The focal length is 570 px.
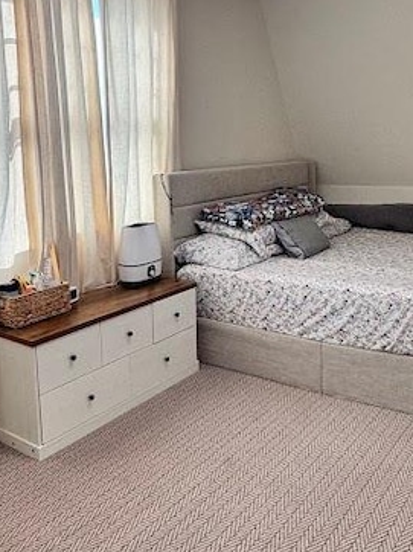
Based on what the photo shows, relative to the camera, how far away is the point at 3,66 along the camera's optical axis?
2559mm

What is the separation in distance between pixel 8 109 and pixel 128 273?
111 cm

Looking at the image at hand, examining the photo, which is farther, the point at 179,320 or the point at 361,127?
the point at 361,127

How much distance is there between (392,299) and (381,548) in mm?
1230

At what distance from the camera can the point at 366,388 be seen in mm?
2988

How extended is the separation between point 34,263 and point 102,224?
1.69 ft

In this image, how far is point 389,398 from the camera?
116 inches

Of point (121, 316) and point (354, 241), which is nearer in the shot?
point (121, 316)

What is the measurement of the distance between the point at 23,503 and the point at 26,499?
0.10ft

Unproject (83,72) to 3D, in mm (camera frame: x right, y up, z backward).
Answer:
(-670, 1103, -2990)

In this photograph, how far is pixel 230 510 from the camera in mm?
2203

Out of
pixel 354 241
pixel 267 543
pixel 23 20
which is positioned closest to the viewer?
pixel 267 543

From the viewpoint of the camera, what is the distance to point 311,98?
4.64 m

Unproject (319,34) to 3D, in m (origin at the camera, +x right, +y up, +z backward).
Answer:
(0.84, 1.83, -4.23)

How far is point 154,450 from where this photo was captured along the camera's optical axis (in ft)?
8.59

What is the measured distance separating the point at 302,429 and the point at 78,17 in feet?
7.78

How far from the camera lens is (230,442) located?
2.67m

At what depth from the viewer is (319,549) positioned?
6.58 feet

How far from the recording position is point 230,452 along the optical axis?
2594 mm

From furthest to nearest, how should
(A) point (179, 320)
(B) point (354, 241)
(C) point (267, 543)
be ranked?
(B) point (354, 241) → (A) point (179, 320) → (C) point (267, 543)

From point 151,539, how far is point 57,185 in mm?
1707

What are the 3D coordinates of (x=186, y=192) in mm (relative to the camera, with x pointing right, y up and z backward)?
(-134, 543, -3633)

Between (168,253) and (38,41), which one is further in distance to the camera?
(168,253)
